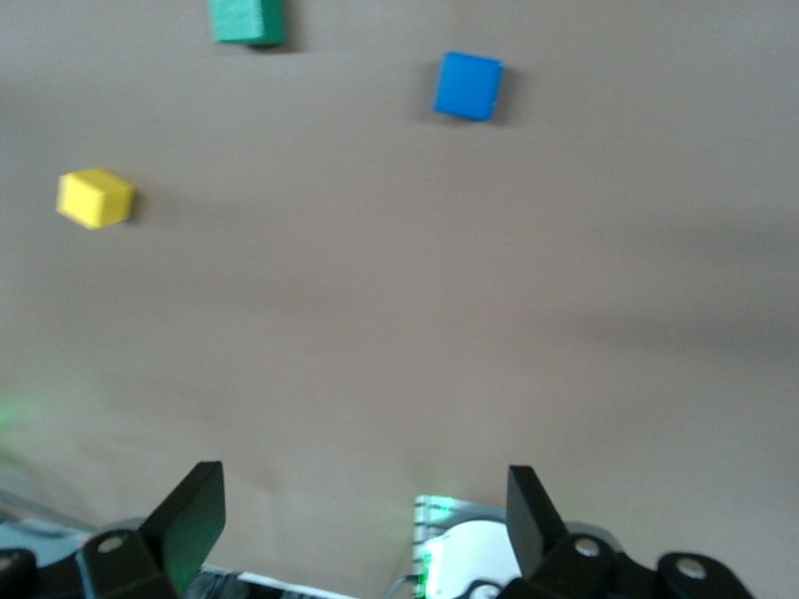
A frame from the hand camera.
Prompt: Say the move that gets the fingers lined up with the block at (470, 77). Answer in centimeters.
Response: right: 7 centimetres, then up: 22 centimetres

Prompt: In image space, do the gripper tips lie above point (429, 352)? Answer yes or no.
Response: no

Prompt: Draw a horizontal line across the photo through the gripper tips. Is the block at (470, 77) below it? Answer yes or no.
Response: no

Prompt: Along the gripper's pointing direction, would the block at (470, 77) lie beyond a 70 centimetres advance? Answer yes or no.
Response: no

